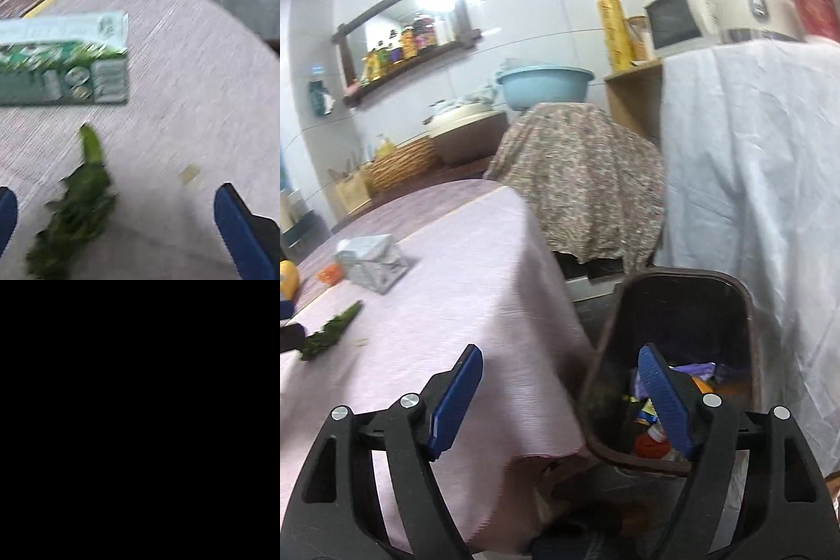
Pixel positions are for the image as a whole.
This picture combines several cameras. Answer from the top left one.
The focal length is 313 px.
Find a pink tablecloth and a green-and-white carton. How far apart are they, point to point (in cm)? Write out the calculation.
Pink tablecloth: pixel (217, 81), depth ≈ 21.8 cm
Green-and-white carton: pixel (39, 63), depth ≈ 17.4 cm
Offset in the image plane ≈ 11.7 cm
Depth offset = 21.8 - 17.4 = 4.4 cm
Distance = √(offset in the image plane² + depth offset²) = √(11.7² + 4.4²) = 12.5 cm
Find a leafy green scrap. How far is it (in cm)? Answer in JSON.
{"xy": [77, 213], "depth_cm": 14.4}
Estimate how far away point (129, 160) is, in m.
0.176
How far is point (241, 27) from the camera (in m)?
0.265
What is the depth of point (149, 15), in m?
0.274
